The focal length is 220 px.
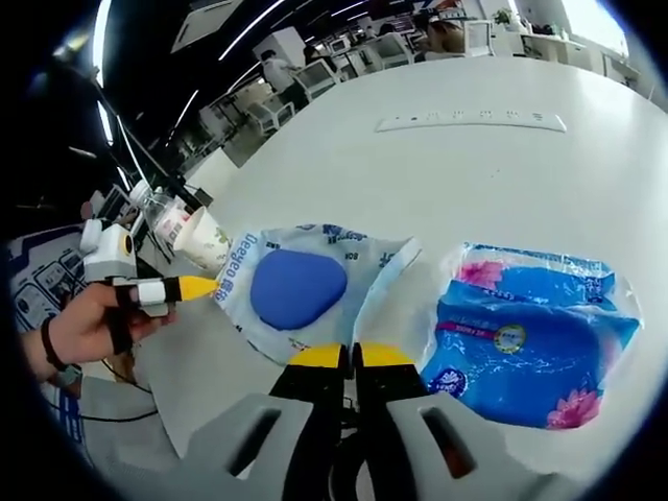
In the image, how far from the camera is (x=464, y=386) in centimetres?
8.5

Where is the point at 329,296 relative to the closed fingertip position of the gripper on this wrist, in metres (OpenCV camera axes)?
(-0.022, -0.016, 0.035)

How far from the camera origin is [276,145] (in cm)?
53.8

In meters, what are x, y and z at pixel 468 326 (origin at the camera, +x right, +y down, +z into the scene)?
(0.065, 0.043, 0.098)

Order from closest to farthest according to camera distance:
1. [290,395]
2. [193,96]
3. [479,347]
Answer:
[290,395] → [479,347] → [193,96]

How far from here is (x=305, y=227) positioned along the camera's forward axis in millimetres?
222

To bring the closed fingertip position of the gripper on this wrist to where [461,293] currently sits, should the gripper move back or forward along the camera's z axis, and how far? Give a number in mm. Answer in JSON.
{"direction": "back", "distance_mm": 36}

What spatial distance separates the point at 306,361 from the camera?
89 millimetres

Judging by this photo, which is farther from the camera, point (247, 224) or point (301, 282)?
point (247, 224)

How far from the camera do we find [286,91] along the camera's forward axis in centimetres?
262.5

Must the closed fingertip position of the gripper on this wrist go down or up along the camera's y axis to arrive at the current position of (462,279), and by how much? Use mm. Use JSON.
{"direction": "up", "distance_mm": 34}

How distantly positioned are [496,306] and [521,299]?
0.01 meters

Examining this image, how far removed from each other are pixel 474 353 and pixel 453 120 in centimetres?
29.0

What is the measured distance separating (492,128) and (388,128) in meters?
0.16

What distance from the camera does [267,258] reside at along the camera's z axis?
22.2 centimetres

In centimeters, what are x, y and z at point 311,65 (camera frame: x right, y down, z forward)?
(-39.7, -220.3, 203.4)

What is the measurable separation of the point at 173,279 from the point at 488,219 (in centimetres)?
30.1

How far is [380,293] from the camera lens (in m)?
0.14

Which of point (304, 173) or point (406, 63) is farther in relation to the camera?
point (406, 63)

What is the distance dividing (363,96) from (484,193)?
47.8 centimetres

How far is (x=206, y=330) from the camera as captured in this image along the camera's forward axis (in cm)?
22.2

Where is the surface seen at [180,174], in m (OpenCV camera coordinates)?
(-0.516, -0.219, 0.530)

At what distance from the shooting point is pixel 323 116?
51.2cm

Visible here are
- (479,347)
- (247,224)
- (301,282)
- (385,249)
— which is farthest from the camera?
(247,224)

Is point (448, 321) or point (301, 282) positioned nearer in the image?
point (448, 321)

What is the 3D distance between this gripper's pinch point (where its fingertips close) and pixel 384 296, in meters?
0.03

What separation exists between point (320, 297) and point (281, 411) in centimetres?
11.3
